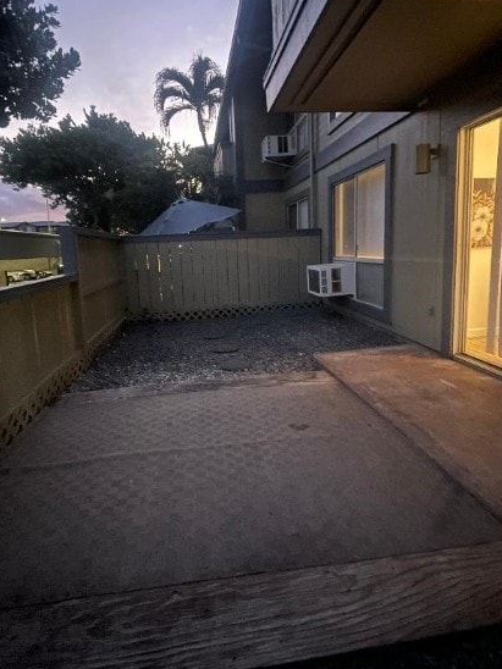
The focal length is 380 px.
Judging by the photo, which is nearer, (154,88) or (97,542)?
(97,542)

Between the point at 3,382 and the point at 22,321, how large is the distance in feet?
1.62

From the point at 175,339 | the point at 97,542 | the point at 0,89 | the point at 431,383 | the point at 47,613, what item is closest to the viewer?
the point at 47,613

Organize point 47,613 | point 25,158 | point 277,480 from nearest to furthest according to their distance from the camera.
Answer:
point 47,613 → point 277,480 → point 25,158

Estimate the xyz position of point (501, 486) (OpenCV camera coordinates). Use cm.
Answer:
(115, 68, 184)

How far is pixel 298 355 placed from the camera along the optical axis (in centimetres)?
422

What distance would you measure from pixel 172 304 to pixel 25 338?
416cm

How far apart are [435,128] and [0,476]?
4.54 m

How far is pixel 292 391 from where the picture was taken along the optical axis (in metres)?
3.10

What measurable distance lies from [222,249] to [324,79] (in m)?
3.94

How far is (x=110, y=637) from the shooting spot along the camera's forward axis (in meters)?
1.23

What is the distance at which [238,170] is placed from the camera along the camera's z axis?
9.54m

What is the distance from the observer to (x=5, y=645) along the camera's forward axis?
1.21 meters

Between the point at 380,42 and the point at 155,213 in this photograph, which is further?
the point at 155,213

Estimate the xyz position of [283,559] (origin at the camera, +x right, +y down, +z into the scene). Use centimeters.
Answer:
(12, 83, 150)

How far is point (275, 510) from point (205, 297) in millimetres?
5392

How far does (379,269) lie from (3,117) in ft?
16.2

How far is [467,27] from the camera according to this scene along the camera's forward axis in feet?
7.99

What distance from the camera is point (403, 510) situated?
175 centimetres

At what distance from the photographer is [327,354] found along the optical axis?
391 cm

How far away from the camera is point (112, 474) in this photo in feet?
6.76

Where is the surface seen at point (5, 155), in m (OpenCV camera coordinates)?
(-8.05, -5.89, 11.51)

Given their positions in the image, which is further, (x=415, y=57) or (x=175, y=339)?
(x=175, y=339)
